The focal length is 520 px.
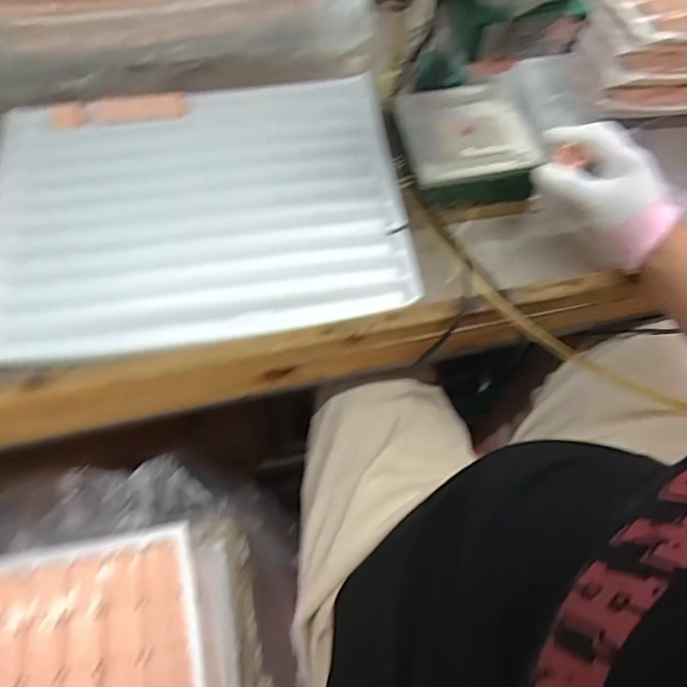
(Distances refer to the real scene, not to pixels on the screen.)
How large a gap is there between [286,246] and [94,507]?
1.120 ft

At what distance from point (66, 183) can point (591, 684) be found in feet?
1.912

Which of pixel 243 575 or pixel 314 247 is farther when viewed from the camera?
pixel 243 575

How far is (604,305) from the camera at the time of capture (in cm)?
48.5

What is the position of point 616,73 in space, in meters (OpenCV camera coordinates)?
(0.279, -0.276, 0.511)

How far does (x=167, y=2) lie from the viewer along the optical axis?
56.6 cm

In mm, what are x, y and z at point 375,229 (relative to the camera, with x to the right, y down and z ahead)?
(32, -113, 506)

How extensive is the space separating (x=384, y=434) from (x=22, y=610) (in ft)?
1.037

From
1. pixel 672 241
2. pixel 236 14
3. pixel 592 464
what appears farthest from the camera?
pixel 236 14

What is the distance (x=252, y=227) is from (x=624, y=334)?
412mm

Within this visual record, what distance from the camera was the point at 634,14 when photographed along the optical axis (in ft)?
1.621

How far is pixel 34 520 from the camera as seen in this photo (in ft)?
1.806

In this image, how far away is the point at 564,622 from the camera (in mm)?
206

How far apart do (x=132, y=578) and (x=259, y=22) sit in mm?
585

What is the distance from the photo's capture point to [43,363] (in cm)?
44.0

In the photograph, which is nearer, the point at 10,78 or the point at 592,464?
the point at 592,464

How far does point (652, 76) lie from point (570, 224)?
0.176 meters

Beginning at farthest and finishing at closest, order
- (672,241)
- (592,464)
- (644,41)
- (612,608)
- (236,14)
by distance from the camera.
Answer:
1. (236,14)
2. (644,41)
3. (672,241)
4. (592,464)
5. (612,608)

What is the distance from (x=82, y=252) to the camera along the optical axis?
497 millimetres

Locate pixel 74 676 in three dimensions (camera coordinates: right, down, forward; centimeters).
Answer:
(-19.6, 24.3, 39.3)

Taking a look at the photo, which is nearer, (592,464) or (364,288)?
(592,464)

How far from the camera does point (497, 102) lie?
0.525 m

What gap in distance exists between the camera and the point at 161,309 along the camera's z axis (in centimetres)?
46.7
